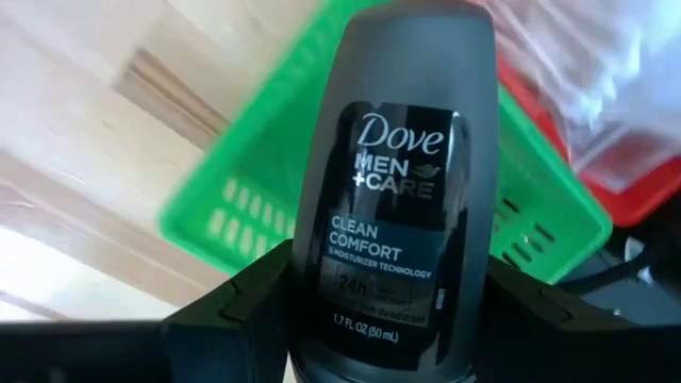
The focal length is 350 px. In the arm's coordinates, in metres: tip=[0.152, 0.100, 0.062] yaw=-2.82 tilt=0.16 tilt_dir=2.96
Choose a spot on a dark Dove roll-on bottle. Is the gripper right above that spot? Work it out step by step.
Dark Dove roll-on bottle: pixel (410, 181)
Going straight down, the gripper lands at: (373, 251)
Offset right in the picture ≈ -0.002 m
Offset up in the picture ≈ 0.038 m
Picture right, in the arm's axes = (cos(yaw), sin(yaw)) = (cos(-2.82), sin(-2.82)) = (-0.949, -0.316)
Picture up, in the arm's axes = (-sin(yaw), cos(yaw)) = (0.316, -0.949)
Move = offset right * picture right + offset up * picture up = -0.002 * (-0.949, -0.316) + 0.038 * (0.316, -0.949) = (0.014, -0.035) m
Goal = tip + move = (0.152, 0.100) + (0.014, -0.035) = (0.166, 0.065) m
Distance to move = sqrt(0.014^2 + (-0.035)^2) = 0.038 m
Lined up (within 0.02 m)? 0.038 >= 0.02, so no
